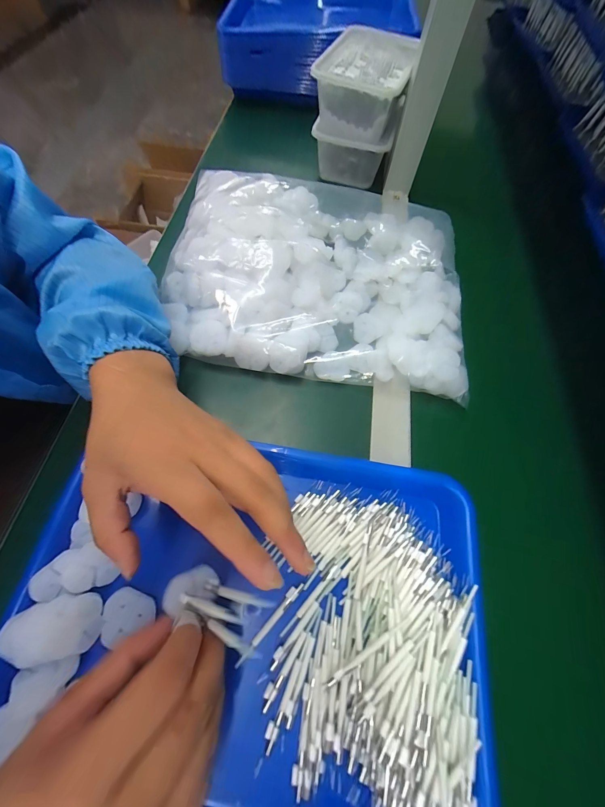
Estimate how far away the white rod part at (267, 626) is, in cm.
22.4
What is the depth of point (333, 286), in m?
0.320
